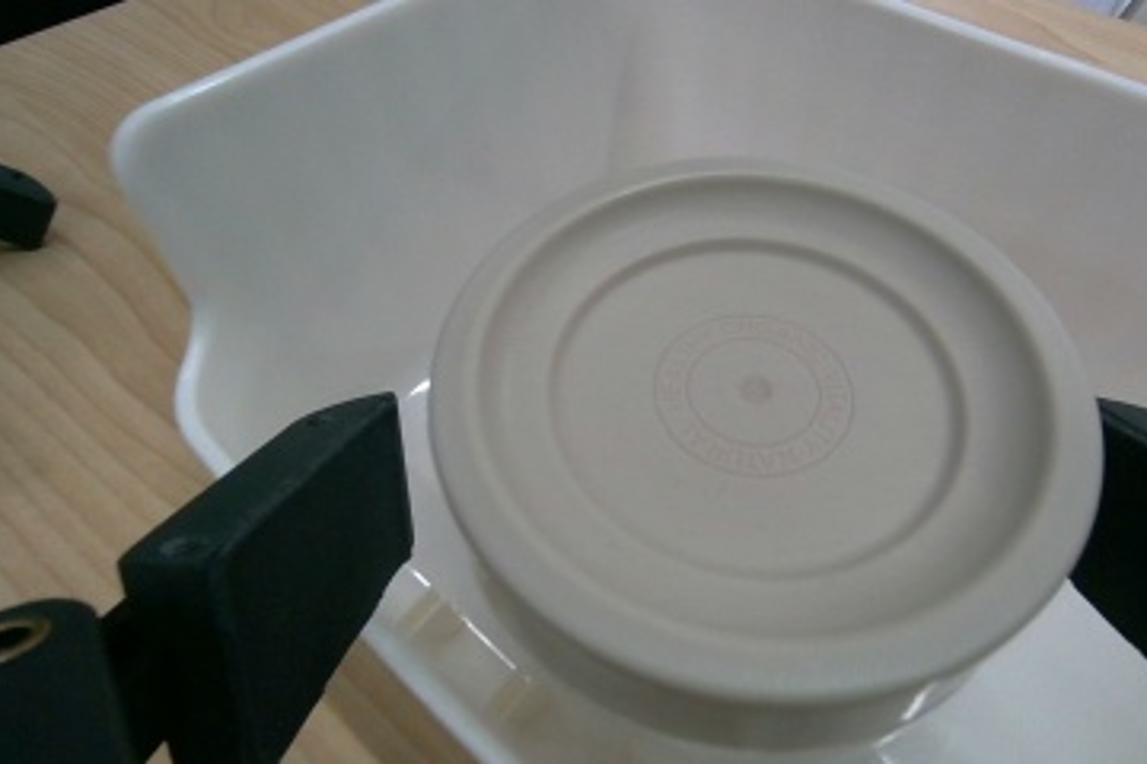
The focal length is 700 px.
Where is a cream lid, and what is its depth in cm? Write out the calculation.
Pixel: (763, 431)
Edge pixels: (434, 384), (1096, 482)
Apparent size = √((1096 - 434)² + (482 - 384)²) = 669 px
Real size ≈ 7.4 cm
Distance from the camera = focal length · real size / apparent size = 700 · 7.4 / 669 = 7.7 cm
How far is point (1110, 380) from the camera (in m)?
0.150
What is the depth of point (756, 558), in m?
0.074
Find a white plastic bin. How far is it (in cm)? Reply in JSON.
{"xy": [1014, 176], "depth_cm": 14.1}
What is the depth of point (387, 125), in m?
0.145
